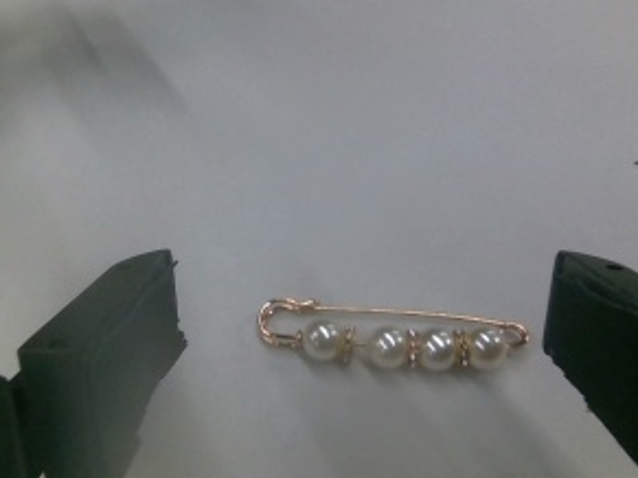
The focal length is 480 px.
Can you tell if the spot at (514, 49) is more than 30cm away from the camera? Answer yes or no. no
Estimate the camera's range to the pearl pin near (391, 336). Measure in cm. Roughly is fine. 14cm
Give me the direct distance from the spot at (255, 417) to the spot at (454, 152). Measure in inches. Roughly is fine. 5in
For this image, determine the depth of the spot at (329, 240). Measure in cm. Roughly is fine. 16cm
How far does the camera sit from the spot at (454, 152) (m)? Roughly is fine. 0.18m
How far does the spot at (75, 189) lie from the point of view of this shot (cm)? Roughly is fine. 19cm
